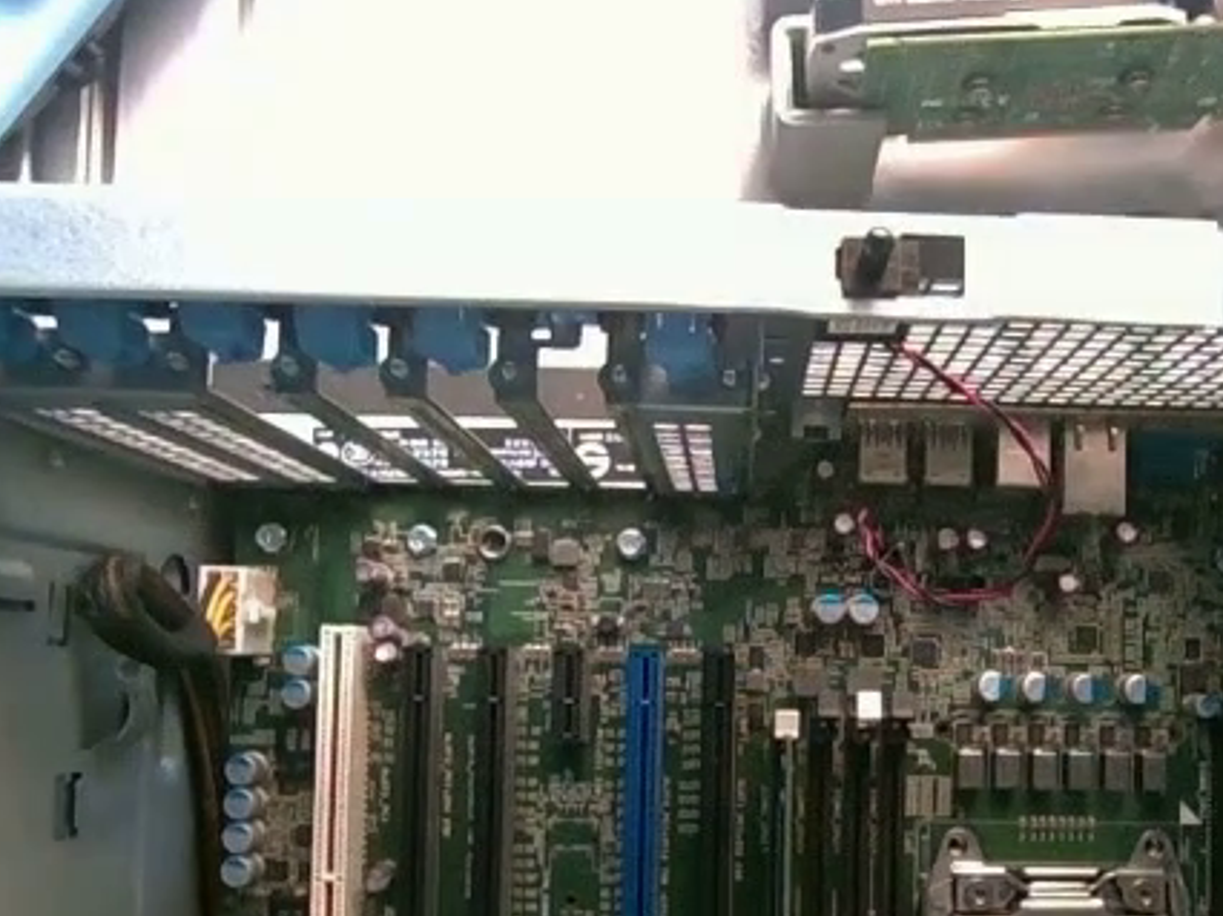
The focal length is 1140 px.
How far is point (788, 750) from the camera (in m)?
0.296
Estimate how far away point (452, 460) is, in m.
0.275
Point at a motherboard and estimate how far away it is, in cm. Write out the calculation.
Location: (624, 791)
Edge pixels: (230, 886), (1209, 781)
Apparent size = √((1209 - 230)² + (886 - 781)²) = 985 px
Physical size ≈ 27.3 cm
Depth = focal length × physical size / apparent size = 1140 × 27.3 / 985 = 31.6 cm
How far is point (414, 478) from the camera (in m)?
0.299
